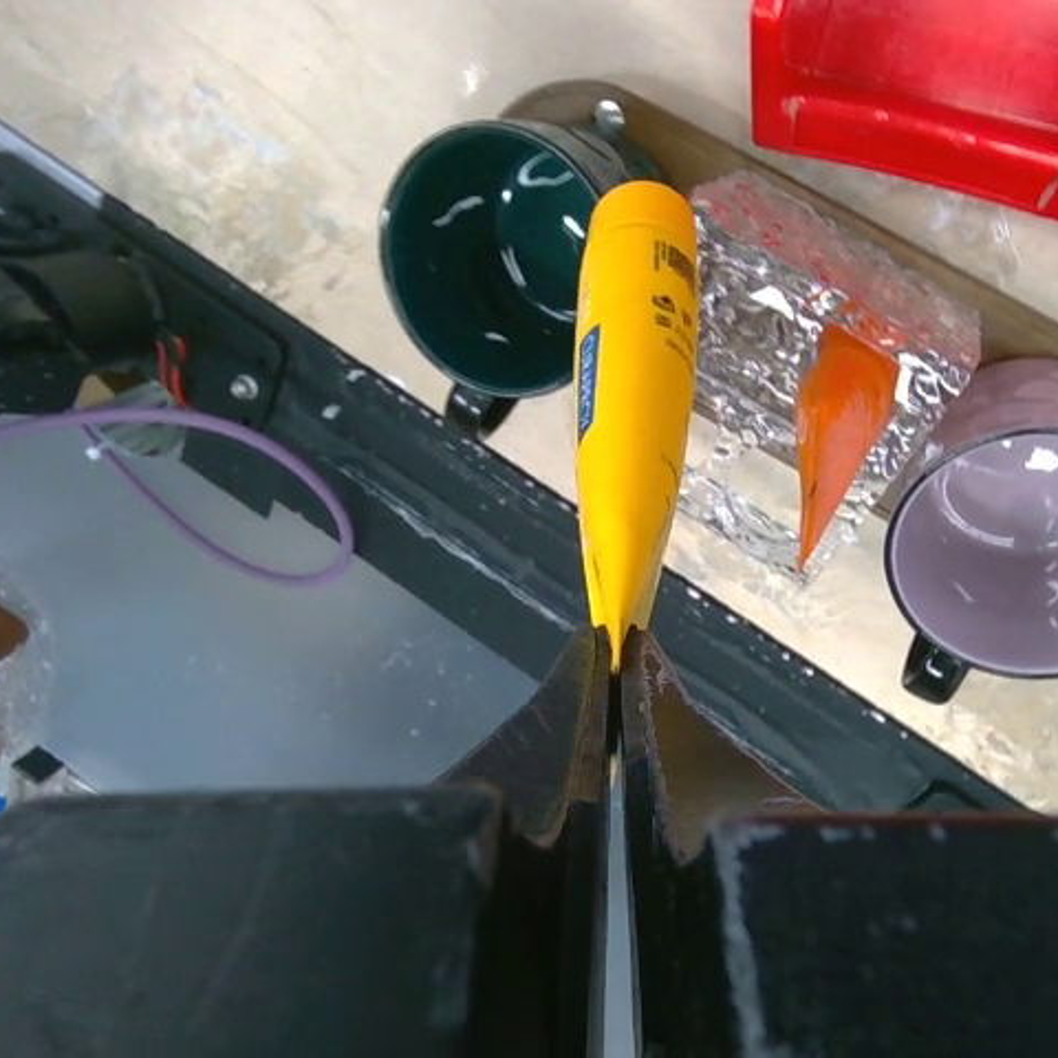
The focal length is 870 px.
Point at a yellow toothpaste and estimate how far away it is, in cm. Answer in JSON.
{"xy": [635, 342], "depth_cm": 17.4}
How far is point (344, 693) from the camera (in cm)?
56.9
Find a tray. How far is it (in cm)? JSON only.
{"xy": [693, 155], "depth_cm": 33.2}
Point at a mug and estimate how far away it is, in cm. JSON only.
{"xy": [1041, 534], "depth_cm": 34.2}
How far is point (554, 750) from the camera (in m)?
0.090
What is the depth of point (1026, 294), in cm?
33.8
